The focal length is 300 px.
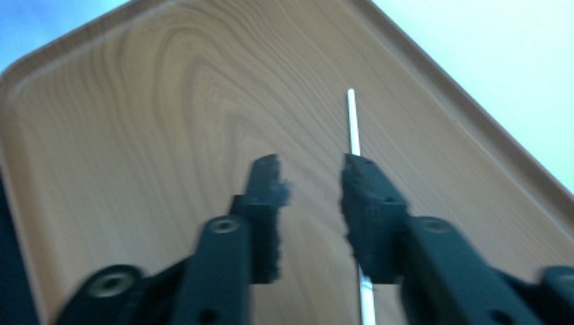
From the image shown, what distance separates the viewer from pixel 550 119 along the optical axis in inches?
7.06

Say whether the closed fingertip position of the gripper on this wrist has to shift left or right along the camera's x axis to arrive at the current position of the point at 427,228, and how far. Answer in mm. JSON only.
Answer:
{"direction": "right", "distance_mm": 24}

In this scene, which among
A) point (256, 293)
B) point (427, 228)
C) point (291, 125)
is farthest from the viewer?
point (291, 125)

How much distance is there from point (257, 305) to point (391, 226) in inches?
4.23

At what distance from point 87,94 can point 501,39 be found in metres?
0.292

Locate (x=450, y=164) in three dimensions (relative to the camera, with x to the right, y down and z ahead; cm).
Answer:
(9.6, 0.1, 17.1)

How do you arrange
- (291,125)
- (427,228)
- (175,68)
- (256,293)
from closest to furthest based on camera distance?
(427,228) < (256,293) < (291,125) < (175,68)

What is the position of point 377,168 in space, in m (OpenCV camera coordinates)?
(0.028, 0.002, 0.091)

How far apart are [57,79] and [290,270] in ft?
0.708

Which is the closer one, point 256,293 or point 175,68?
point 256,293

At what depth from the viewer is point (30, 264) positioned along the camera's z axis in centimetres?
16.3

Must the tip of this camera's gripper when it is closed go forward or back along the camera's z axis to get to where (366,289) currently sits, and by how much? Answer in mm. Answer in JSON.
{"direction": "forward", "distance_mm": 40}

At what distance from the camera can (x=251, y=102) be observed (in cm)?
19.5

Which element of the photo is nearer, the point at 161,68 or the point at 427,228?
the point at 427,228

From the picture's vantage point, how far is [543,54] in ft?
0.637

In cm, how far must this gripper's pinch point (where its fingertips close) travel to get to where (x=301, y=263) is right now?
6.7

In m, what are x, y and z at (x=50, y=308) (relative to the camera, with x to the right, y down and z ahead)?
(-0.126, 0.078, 0.157)

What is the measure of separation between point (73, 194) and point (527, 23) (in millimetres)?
324

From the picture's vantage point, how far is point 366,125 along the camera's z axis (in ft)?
0.602

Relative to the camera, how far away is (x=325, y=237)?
0.532 feet

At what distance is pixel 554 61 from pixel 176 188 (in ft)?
0.842

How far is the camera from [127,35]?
22.4 cm

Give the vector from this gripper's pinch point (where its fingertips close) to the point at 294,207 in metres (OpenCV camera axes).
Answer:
(-0.004, 0.020, 0.057)

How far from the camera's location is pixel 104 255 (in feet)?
0.556

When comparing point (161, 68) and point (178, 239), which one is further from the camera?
point (161, 68)

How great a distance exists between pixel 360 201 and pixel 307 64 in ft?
0.477

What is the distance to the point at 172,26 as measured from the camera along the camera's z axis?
22.4cm
